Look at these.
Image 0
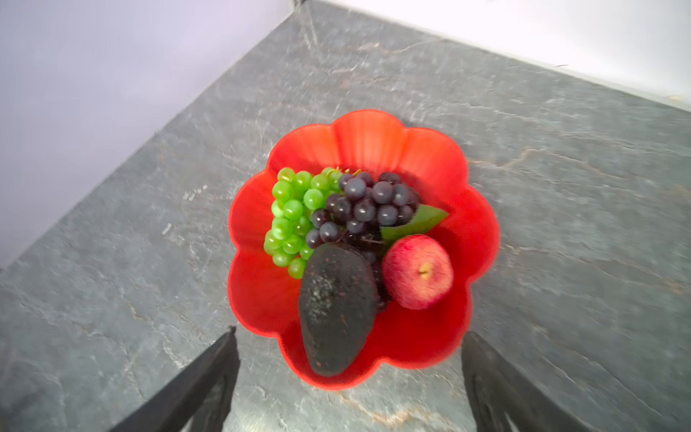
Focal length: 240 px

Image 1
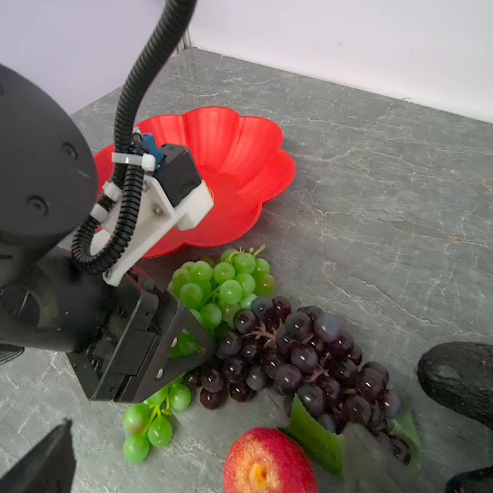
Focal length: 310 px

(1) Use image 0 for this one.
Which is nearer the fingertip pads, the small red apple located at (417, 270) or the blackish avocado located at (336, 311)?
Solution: Go with the blackish avocado.
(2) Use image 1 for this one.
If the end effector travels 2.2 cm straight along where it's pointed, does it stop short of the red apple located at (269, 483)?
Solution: Yes.
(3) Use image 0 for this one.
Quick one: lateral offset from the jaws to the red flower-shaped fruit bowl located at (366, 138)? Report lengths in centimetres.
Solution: Estimate: 2.5 cm to the right.
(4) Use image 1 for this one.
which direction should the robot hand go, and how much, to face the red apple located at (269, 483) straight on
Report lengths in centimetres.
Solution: Correction is 3.8 cm to the right and 9.6 cm down.
